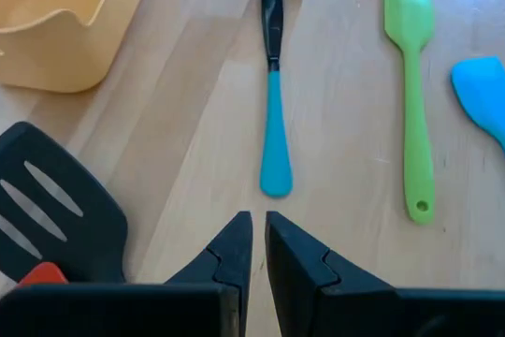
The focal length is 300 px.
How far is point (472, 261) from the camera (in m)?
0.180
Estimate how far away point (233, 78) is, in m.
0.246
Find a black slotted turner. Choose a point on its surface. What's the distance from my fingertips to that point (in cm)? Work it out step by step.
Where the fingertips would meet: at (256, 224), depth: about 11.0 cm
Black slotted turner: at (87, 256), depth: about 18.7 cm
Forward = object depth - fingertip depth = 18.7 - 11.0 = 7.7 cm
Right of the fingertips: about -9.8 cm
Down from the fingertips: about 3.4 cm
Distance = sqrt(forward^2 + right^2 + down^2) = sqrt(7.7^2 + (-9.8)^2 + 3.4^2) = 12.9 cm
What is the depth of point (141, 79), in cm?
25.3
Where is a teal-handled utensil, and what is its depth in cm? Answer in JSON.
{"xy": [276, 167], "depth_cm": 21.0}
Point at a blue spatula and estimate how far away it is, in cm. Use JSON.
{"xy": [483, 87], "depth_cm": 21.9}
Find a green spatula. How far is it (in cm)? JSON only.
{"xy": [409, 13], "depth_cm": 25.1}
